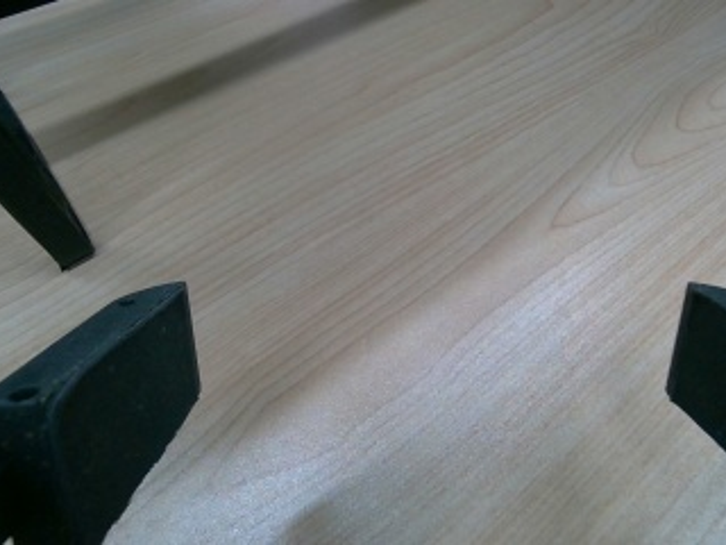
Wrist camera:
Tell me the distance from the camera to the surface at x=207, y=412. No need to be exact. Say it as you would aloud.
Answer:
Fourteen centimetres.
Find the distance between the surface at x=495, y=121 and the camera. No need to be exact. Say it as you would aloud.
Answer:
Twenty-one centimetres.
Quick one: depth of the surface at x=264, y=450? No need to be exact. Say it as you would aloud.
Answer:
Thirteen centimetres.
How far back from the lens is the surface at x=715, y=480? No need to be exact. Say it as you would aloud.
Answer:
Ten centimetres.
